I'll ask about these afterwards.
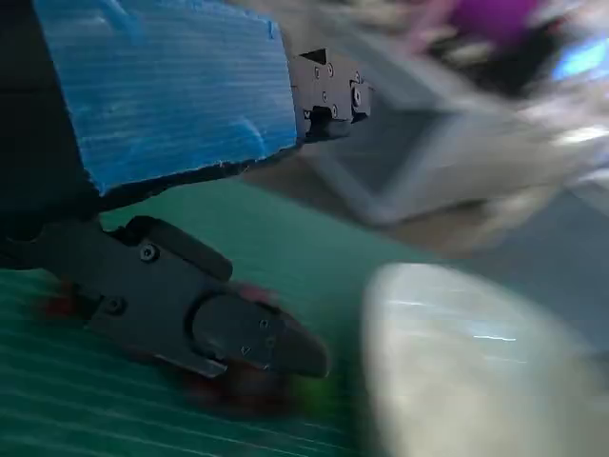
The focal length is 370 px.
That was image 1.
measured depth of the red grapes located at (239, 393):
24.3 centimeters
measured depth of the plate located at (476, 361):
35.7 centimeters
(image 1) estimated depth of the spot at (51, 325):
22.9 centimeters
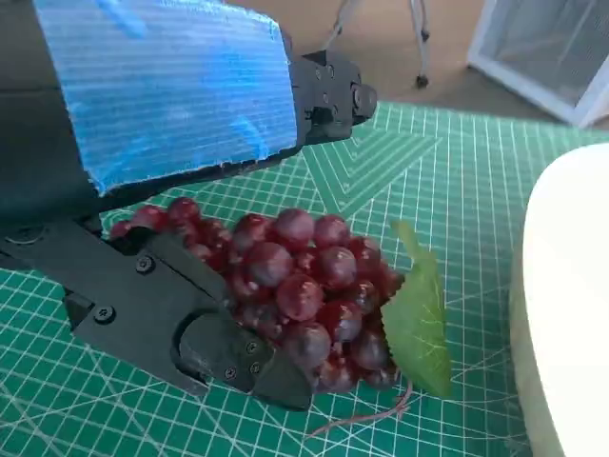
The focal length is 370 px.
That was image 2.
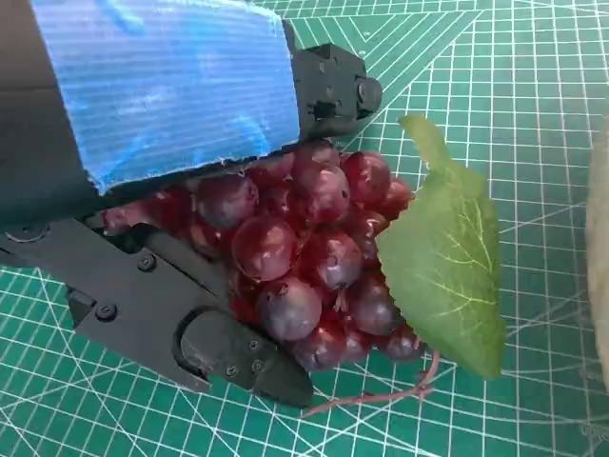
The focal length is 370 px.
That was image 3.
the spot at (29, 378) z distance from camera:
16.5 centimeters
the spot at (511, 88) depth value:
19.3 centimeters
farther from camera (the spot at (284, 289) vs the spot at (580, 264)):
the spot at (580, 264)
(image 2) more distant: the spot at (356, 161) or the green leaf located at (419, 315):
the spot at (356, 161)
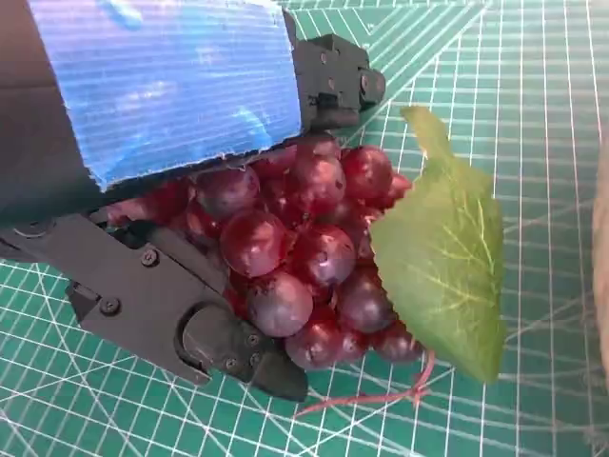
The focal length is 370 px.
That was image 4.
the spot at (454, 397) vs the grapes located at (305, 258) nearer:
the grapes located at (305, 258)
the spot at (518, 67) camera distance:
19.2 centimeters
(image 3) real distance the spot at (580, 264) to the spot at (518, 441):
7.1 centimeters
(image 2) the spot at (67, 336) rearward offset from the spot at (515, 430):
3.3 centimeters
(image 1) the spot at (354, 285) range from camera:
37.8 centimeters
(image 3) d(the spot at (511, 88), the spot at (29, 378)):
27.1 centimeters
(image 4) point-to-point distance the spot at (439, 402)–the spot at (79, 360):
14.8 centimeters
